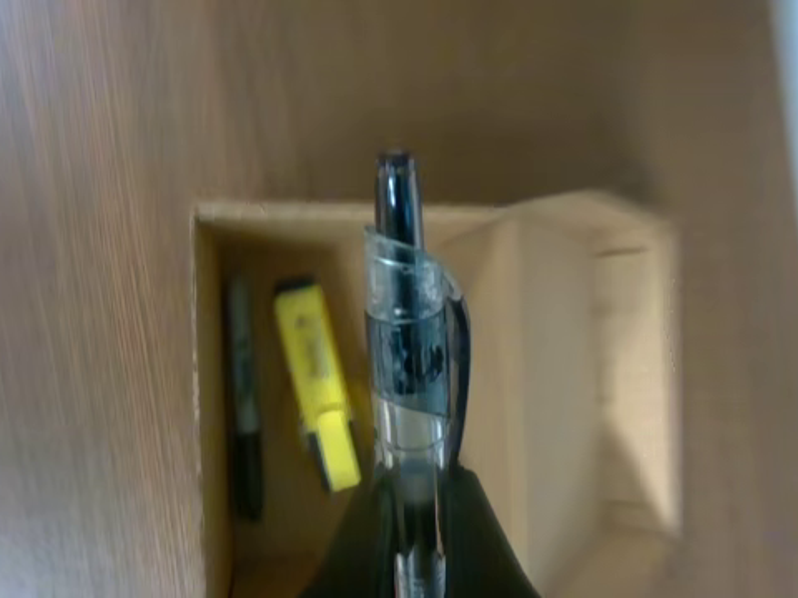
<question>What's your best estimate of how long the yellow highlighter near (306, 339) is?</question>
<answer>126 millimetres</answer>
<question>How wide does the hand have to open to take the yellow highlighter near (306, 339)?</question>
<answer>28 millimetres</answer>
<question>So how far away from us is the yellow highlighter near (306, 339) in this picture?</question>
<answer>314 millimetres</answer>
